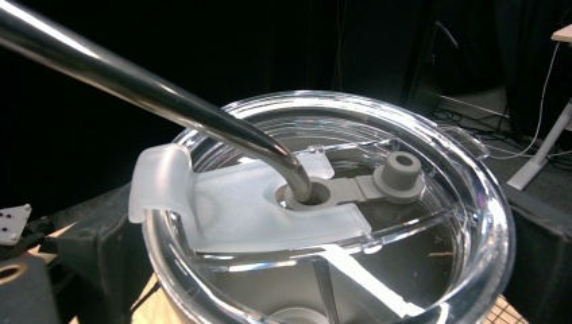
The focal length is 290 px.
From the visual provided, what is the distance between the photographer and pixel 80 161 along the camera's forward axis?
0.999 metres

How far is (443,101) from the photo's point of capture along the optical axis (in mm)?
2008

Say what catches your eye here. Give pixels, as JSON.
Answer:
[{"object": "bent metal straw", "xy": [167, 101]}]

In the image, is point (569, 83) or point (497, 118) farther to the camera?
point (497, 118)

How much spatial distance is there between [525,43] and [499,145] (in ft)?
1.791

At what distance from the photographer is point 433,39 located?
4.225 ft

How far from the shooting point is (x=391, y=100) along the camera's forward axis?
1534mm

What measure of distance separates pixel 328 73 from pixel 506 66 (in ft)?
3.185

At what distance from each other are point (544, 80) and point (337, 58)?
3.533ft

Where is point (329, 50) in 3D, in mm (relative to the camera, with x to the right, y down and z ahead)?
(236, -592, 1562)

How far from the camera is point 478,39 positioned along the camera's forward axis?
1.648m

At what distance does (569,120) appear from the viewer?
4.519 feet

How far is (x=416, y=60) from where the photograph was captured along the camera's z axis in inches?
52.69

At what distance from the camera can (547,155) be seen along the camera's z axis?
1500mm

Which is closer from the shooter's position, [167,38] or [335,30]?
[167,38]

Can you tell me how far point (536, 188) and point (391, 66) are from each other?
36.01 inches

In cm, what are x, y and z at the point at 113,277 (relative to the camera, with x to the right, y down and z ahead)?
(-3.5, 2.4, 6.0)

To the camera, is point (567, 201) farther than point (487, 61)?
No
